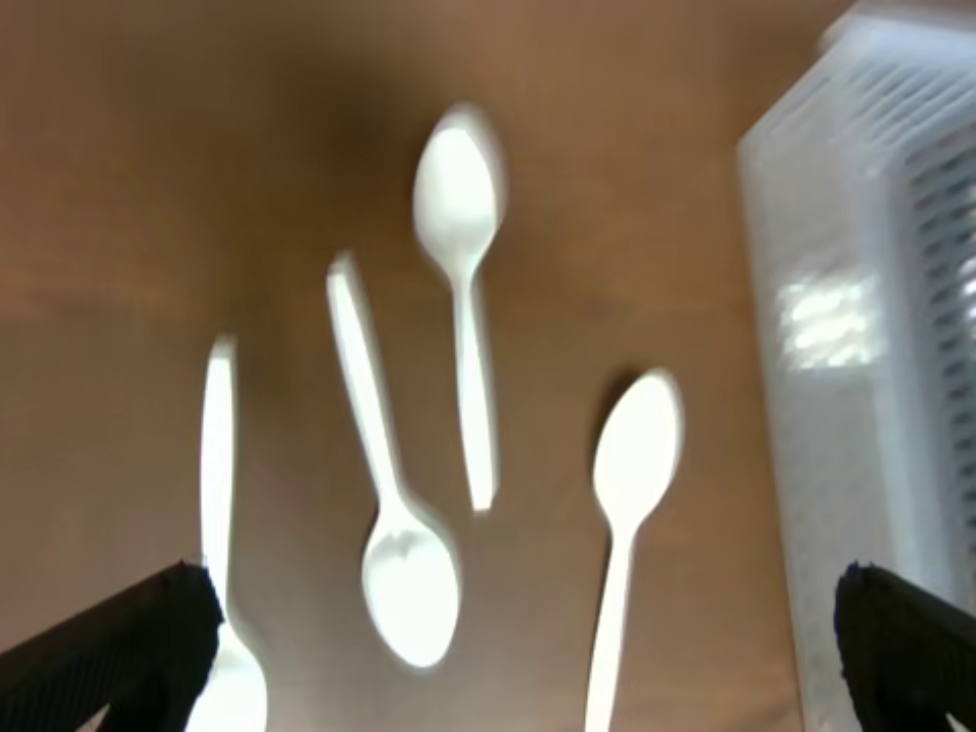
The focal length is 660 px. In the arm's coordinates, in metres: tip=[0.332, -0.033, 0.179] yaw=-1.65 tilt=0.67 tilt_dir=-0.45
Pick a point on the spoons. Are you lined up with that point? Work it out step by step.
Spoons: pixel (407, 586)
Spot straight below the gripper: (388, 518)
Offset right in the picture ~ 0.009 m
Offset up in the picture ~ -0.027 m
Picture right, in the arm's axes = (cos(yaw), sin(yaw)) = (cos(-1.65), sin(-1.65)) = (-0.079, -0.997)
Picture up, in the arm's axes = (-sin(yaw), cos(yaw)) = (0.997, -0.079)
Move = offset right * picture right + offset up * picture up = 0.009 * (-0.079, -0.997) + (-0.027) * (0.997, -0.079) = (-0.028, -0.007) m
New position = tip + move = (0.332, -0.033) + (-0.028, -0.007) = (0.304, -0.040) m
Length of the move = sqrt((-0.028)**2 + (-0.007)**2) = 0.029 m
Lined up (within 0.02 m)? 0.029 >= 0.02, so no
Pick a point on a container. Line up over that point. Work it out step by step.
Container: pixel (922, 306)
Spot straight below the gripper: (388, 518)
Offset right in the picture ~ 0.287 m
Offset up in the picture ~ 0.113 m
Picture right, in the arm's axes = (cos(yaw), sin(yaw)) = (cos(-1.65), sin(-1.65)) = (-0.079, -0.997)
Picture up, in the arm's axes = (-sin(yaw), cos(yaw)) = (0.997, -0.079)
Move = offset right * picture right + offset up * picture up = 0.287 * (-0.079, -0.997) + 0.113 * (0.997, -0.079) = (0.090, -0.295) m
New position = tip + move = (0.332, -0.033) + (0.090, -0.295) = (0.422, -0.328) m
Length of the move = sqrt(0.090**2 + (-0.295)**2) = 0.308 m
Already lined up (within 0.02 m)? 0.308 >= 0.02, so no
